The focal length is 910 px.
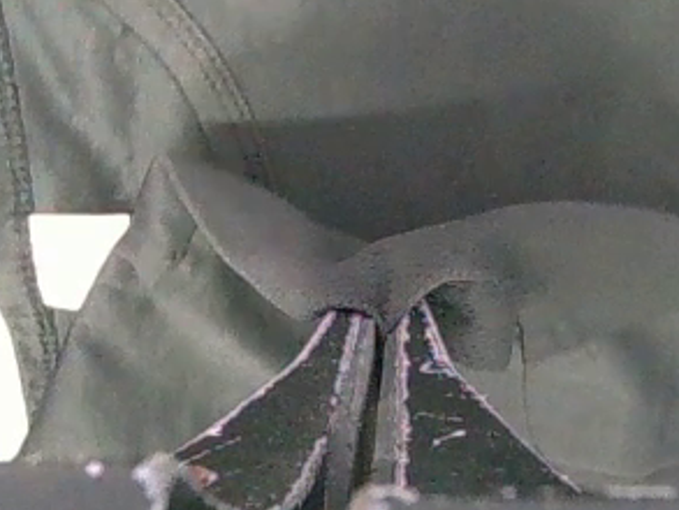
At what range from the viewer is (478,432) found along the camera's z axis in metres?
0.088

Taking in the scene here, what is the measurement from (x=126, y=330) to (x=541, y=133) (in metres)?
0.133

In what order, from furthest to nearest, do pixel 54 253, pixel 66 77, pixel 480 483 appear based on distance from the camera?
pixel 54 253, pixel 66 77, pixel 480 483

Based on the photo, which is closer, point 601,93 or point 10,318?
point 601,93

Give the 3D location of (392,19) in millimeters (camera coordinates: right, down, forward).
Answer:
(15, -64, 242)

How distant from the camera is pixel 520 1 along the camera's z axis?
0.241 metres

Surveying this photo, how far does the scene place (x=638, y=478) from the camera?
0.968 ft

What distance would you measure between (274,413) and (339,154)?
0.169m

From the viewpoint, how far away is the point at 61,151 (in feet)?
0.838

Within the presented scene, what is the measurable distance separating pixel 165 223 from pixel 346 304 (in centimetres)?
11.9

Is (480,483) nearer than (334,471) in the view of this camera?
Yes

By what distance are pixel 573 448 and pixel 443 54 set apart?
134mm

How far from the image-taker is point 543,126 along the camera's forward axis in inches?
10.07

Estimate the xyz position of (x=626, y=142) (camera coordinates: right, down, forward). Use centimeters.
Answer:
(8.4, -3.3, 25.8)

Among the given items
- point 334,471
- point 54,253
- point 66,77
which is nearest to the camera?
point 334,471

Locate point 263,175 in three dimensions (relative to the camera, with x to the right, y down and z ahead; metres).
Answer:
(-0.021, -0.023, 0.259)

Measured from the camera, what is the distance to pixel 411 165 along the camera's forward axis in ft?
0.853

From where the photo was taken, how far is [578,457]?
0.292 metres

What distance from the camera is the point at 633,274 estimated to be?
0.260 meters

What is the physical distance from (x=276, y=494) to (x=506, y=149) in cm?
20.0

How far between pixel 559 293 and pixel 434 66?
0.074m

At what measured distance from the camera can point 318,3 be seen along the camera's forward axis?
9.44 inches
